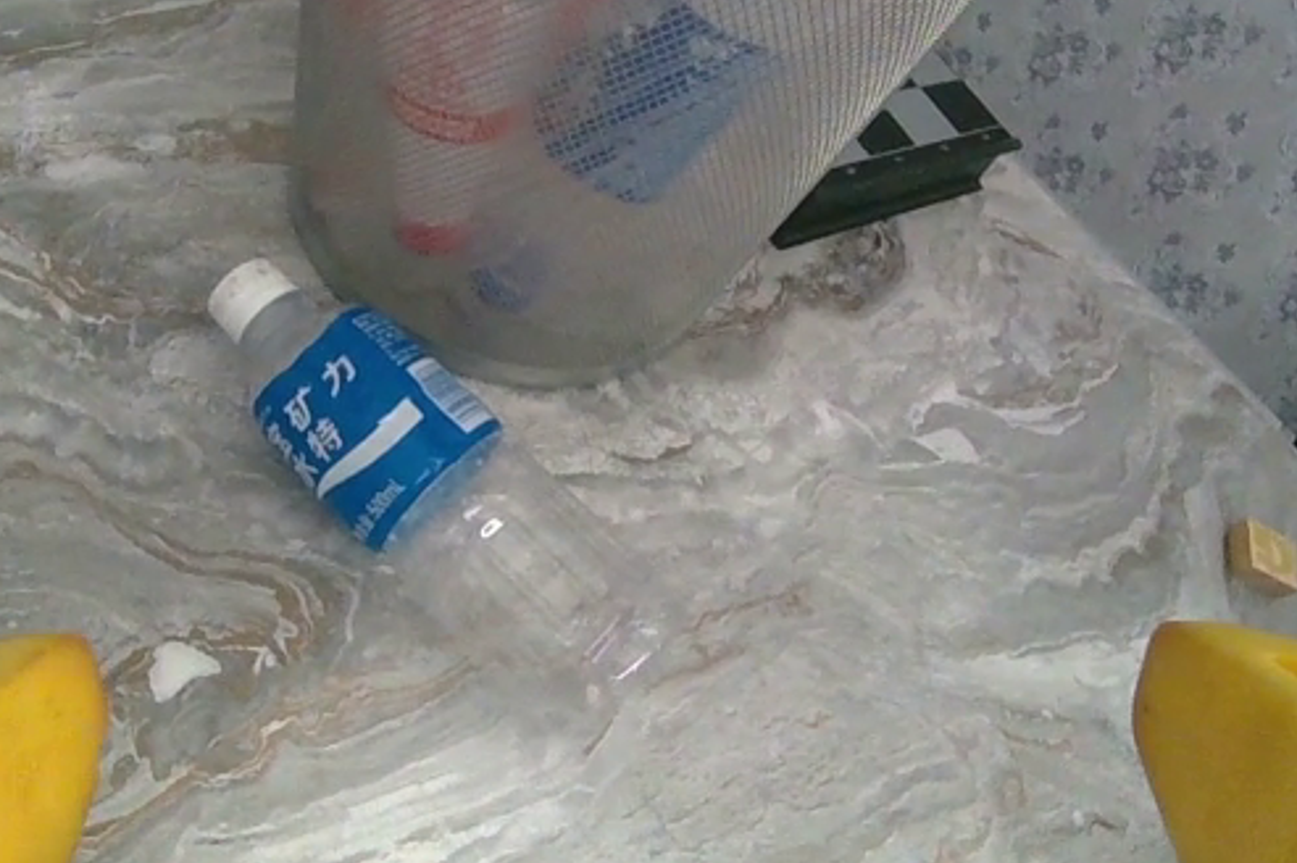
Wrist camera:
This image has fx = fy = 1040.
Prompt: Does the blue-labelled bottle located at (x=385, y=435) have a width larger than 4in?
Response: no

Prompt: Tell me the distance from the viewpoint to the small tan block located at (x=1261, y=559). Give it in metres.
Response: It's 0.522m away.

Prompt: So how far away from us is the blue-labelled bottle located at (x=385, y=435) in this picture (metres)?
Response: It's about 0.350m away.

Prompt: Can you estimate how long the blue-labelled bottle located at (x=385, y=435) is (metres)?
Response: Maybe 0.213m.

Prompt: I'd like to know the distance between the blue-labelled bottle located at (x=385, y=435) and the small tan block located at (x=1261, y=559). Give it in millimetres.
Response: 453mm

